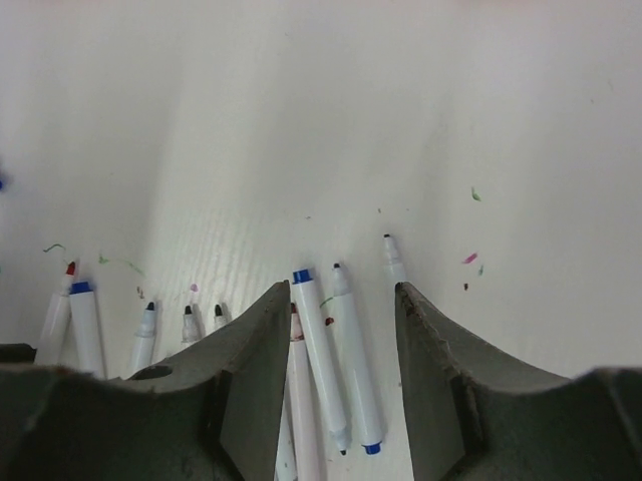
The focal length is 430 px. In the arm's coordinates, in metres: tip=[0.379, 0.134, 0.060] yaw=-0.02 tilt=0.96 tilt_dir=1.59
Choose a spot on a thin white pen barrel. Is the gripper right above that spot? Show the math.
Thin white pen barrel: at (365, 411)
Going straight down, the gripper lands at: (348, 286)
Gap right in the picture ≈ 0.008 m
Gap up in the picture ≈ -0.055 m
Picture right, in the arm's axes = (cos(yaw), sin(yaw)) = (cos(-0.02), sin(-0.02)) = (1.000, -0.020)
Picture up, in the arm's axes = (-sin(yaw), cos(yaw)) = (0.020, 1.000)
Move = gap right × picture right + gap up × picture up = 0.008 × (1.000, -0.020) + (-0.055) × (0.020, 1.000) = (0.007, -0.055) m
New position = tip + move = (0.379, 0.134) + (0.007, -0.055) = (0.386, 0.079) m
Distance to move = √(0.007² + (-0.055)²) = 0.055 m
Lined up (within 0.02 m)? 0.055 ≥ 0.02, so no
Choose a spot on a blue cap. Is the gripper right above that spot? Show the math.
Blue cap: at (300, 276)
Going straight down, the gripper lands at: (348, 286)
Gap right in the picture ≈ -0.021 m
Gap up in the picture ≈ 0.005 m
Picture right, in the arm's axes = (cos(yaw), sin(yaw)) = (cos(-0.02), sin(-0.02)) = (1.000, -0.020)
Picture up, in the arm's axes = (-sin(yaw), cos(yaw)) = (0.020, 1.000)
Move = gap right × picture right + gap up × picture up = -0.021 × (1.000, -0.020) + 0.005 × (0.020, 1.000) = (-0.021, 0.005) m
New position = tip + move = (0.379, 0.134) + (-0.021, 0.005) = (0.358, 0.139) m
Distance to move = √((-0.021)² + 0.005²) = 0.022 m
Lined up (within 0.02 m)? 0.022 ≥ 0.02, so no
